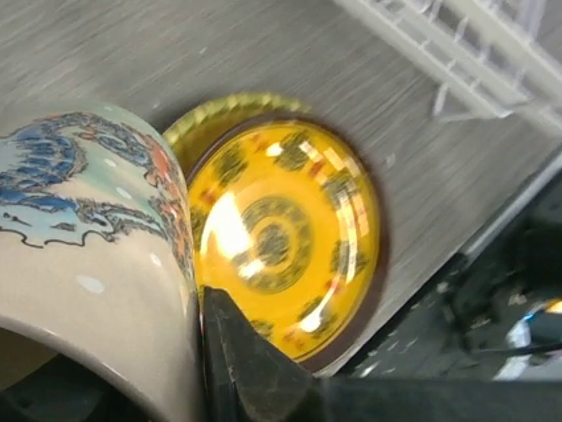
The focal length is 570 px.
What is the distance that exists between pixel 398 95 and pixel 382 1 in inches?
4.03

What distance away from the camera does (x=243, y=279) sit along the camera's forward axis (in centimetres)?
31.5

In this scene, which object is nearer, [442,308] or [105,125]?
[105,125]

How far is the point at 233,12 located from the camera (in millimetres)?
338

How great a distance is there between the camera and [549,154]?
0.549 metres

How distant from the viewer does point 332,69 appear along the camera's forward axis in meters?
0.387

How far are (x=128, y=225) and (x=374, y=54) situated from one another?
33.3cm

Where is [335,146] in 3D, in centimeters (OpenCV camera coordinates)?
(2.9, -3.7, 33.8)

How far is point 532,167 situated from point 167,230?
1.553 feet

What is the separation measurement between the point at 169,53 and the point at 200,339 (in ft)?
0.767

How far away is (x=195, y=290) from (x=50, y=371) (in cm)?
5.2

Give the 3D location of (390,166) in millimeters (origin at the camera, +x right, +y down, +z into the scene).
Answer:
(75, -31, 422)

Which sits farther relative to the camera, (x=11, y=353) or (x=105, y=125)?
(x=105, y=125)

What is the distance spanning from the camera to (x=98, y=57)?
0.286 metres

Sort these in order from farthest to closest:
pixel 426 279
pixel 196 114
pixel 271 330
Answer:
1. pixel 426 279
2. pixel 271 330
3. pixel 196 114

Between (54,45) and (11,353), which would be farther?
(54,45)

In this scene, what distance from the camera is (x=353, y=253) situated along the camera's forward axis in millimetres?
355

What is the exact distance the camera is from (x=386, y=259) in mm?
364

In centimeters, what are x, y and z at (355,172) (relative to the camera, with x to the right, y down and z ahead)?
(4.2, -2.2, 34.8)

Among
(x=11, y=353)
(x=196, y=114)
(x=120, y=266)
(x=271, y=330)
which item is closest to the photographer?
(x=120, y=266)

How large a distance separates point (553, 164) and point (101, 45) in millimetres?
424

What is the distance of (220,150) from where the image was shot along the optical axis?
0.287 m

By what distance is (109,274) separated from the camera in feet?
0.299
